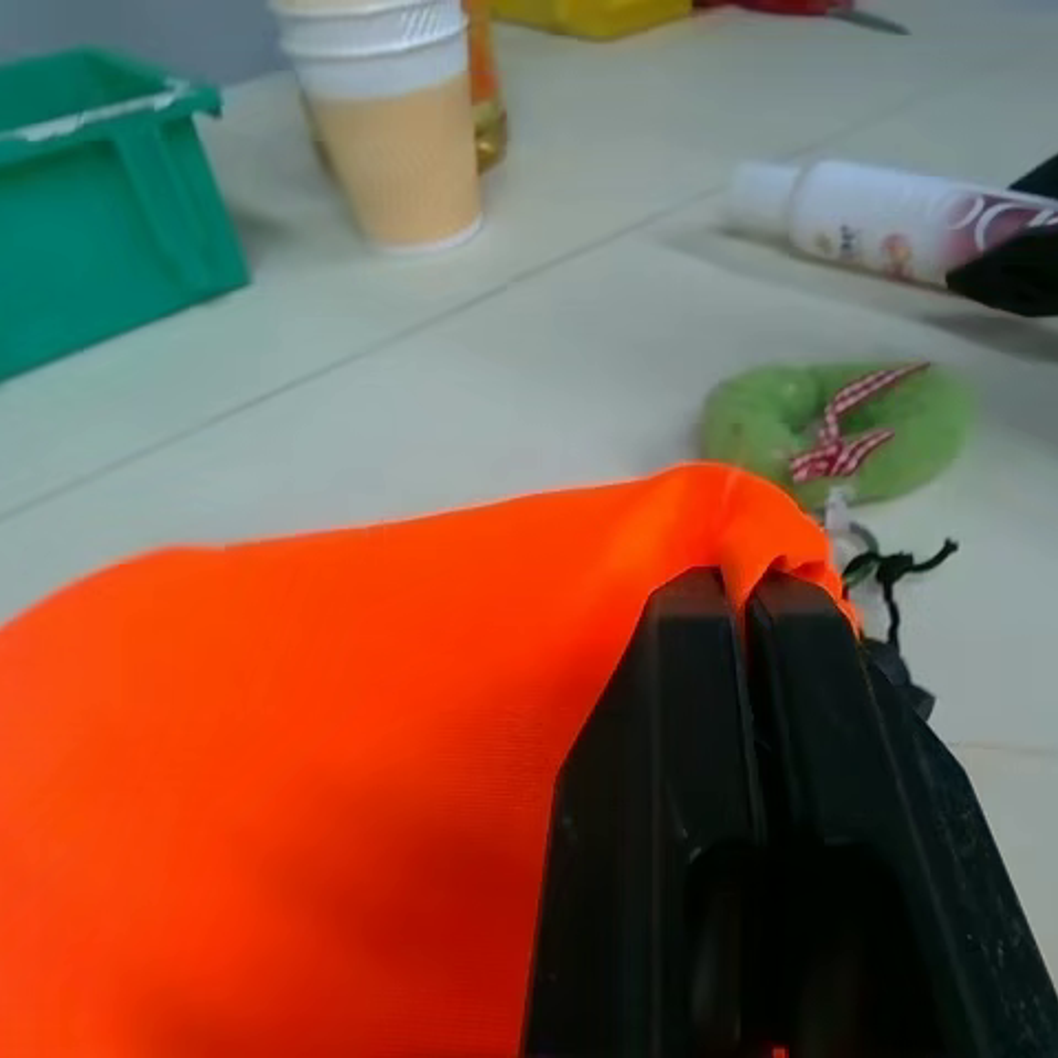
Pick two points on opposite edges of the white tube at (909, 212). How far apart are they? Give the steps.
Actual size: about 3.7 cm
Endpoints: (897, 277), (916, 176)
Size in the image = sqrt((916 - 897)^2 + (277 - 176)^2) = 103 px
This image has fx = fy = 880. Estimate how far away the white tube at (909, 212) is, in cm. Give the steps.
Distance from the camera = focal length * actual size / size in the image = 880 * 3.7 / 103 = 31.6 cm
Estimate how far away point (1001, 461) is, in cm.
25.4
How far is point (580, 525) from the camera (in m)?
0.12
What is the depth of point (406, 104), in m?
0.34
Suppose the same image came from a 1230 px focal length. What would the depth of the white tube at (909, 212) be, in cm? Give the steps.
Distance from the camera = focal length * actual size / size in the image = 1230 * 3.7 / 103 = 44.2 cm
